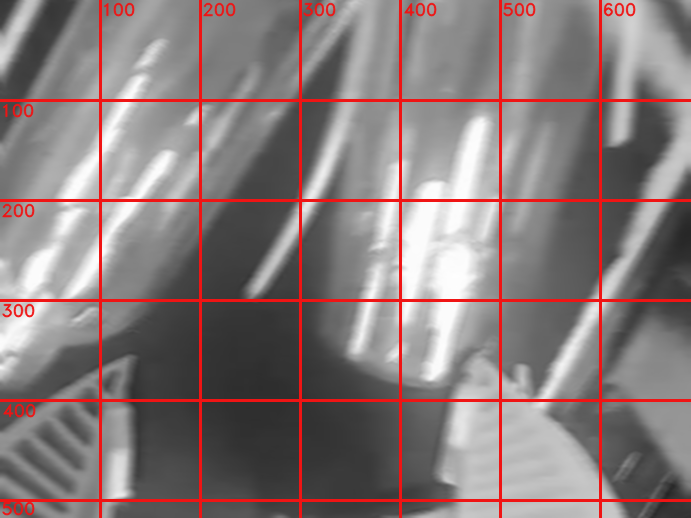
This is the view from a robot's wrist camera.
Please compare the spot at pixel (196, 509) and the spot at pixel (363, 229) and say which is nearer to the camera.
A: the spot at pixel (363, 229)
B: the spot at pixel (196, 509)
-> A: the spot at pixel (363, 229)
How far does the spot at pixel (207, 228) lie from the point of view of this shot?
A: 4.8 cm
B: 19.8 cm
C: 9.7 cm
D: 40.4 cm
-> B: 19.8 cm
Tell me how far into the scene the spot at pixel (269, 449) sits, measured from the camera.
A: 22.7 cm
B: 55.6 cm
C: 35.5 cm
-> A: 22.7 cm
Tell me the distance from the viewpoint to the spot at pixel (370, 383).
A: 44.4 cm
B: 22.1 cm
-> B: 22.1 cm
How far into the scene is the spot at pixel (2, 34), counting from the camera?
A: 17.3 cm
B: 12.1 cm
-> A: 17.3 cm
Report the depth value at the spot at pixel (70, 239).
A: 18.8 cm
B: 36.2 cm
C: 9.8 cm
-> A: 18.8 cm
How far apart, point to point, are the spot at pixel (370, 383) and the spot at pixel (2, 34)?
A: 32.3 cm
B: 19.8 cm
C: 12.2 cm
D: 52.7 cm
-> C: 12.2 cm
